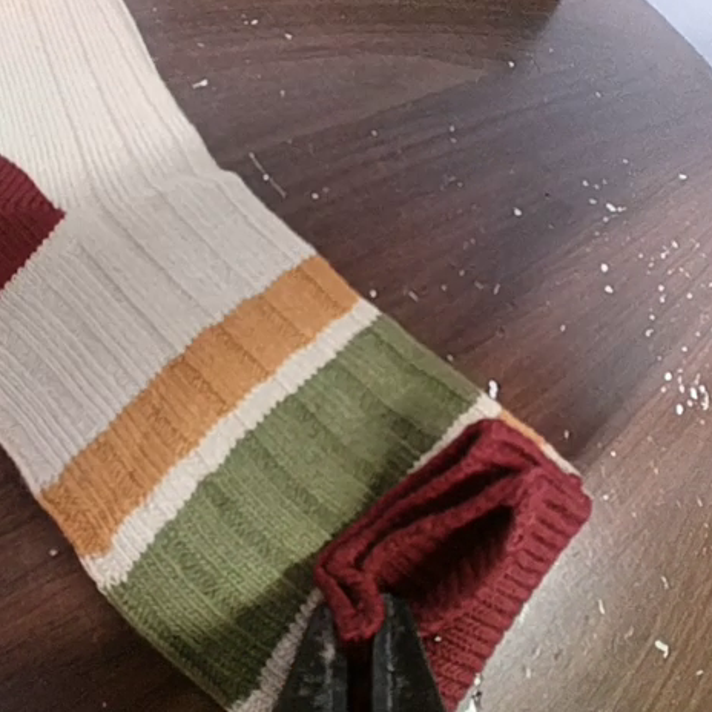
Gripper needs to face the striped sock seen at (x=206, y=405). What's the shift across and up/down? left by 31 mm, up by 36 mm
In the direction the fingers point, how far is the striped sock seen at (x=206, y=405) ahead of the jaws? 24 mm
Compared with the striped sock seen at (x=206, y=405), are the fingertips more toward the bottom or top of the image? bottom
